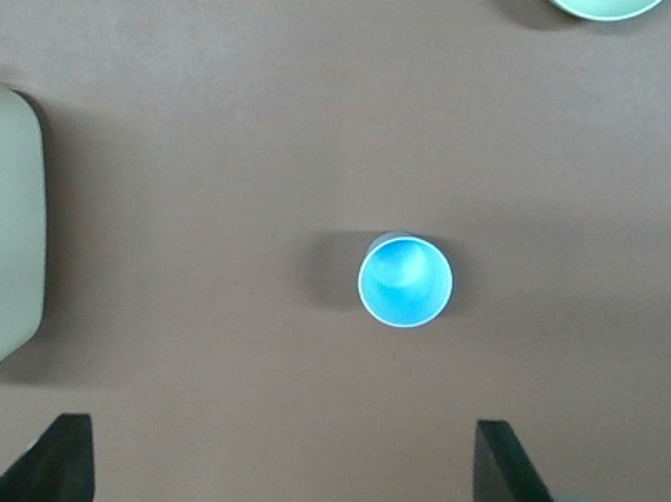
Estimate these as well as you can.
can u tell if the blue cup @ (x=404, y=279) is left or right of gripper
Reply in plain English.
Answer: To line up with the blue cup @ (x=404, y=279), the gripper must shift right.
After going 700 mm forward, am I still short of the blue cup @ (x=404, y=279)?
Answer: No.
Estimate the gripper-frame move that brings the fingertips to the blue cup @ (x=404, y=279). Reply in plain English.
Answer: The fingertips will meet the blue cup @ (x=404, y=279) after a gripper-frame move of 83 mm to the right, 40 mm down and 436 mm forward.
